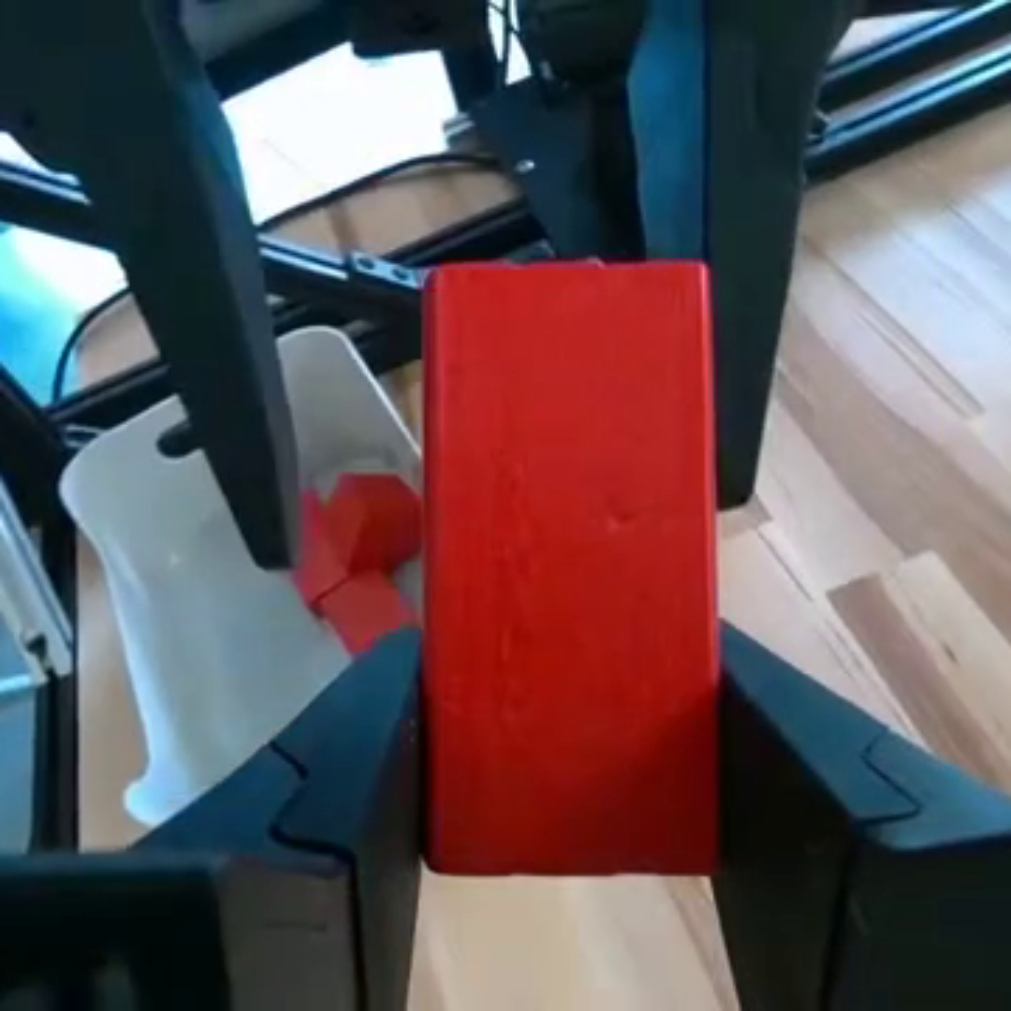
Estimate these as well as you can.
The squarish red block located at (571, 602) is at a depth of 3.5 inches.
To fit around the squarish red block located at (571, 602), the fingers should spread 1.1 inches.
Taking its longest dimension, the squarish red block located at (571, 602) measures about 2.4 inches.
